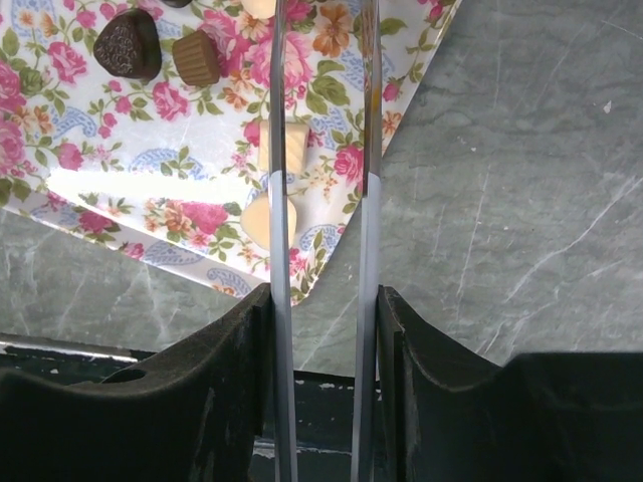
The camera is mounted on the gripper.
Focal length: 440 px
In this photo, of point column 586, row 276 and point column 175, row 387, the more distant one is point column 586, row 276.
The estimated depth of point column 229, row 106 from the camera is 0.237 metres.
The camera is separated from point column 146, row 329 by 0.299 metres.
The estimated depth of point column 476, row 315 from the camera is 0.295 metres.
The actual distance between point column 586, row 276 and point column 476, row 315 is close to 0.077 metres.
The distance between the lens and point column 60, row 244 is 0.275 metres.
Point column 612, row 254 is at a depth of 0.277 metres.
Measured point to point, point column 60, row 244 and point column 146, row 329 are 0.076 metres apart.
